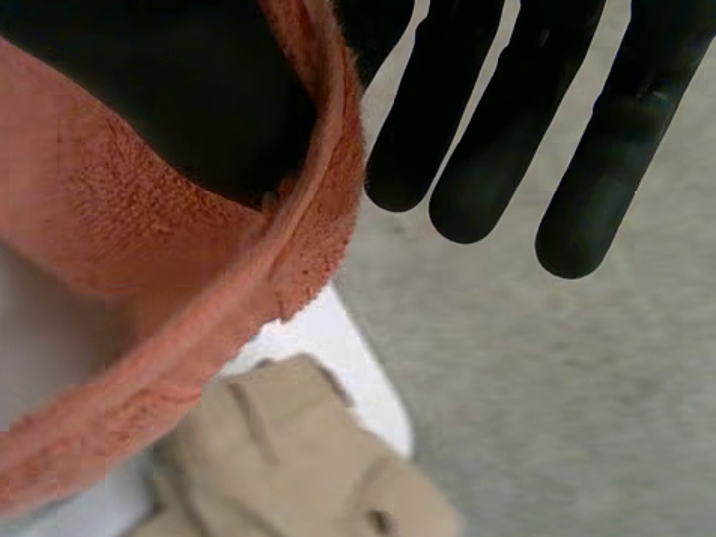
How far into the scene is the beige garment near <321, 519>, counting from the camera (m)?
0.347

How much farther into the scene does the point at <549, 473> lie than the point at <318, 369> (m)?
0.264

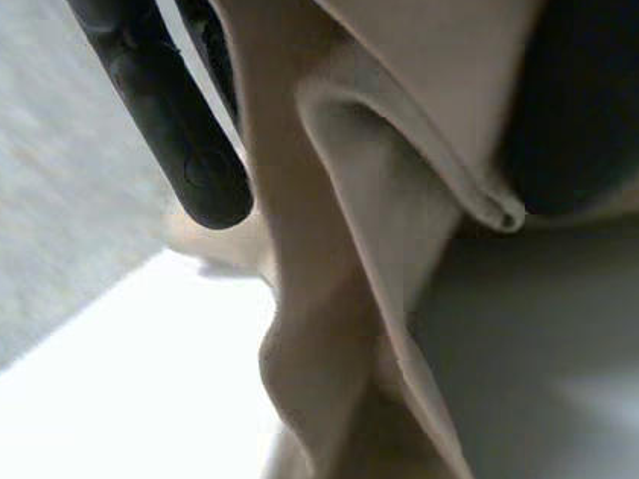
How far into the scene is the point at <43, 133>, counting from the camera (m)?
0.590

